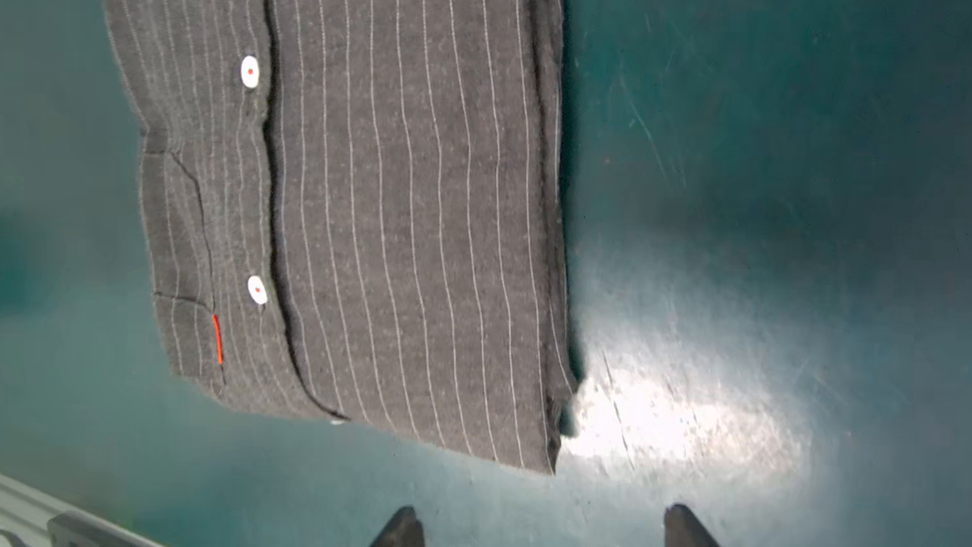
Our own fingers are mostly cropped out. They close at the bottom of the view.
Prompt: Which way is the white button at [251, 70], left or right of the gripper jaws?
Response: left

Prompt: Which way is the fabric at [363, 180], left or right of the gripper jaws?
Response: left

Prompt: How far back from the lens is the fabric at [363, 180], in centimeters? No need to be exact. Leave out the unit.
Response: 17

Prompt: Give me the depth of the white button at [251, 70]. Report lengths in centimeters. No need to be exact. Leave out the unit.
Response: 18

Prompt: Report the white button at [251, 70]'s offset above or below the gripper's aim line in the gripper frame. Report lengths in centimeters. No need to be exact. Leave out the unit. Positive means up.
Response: +8

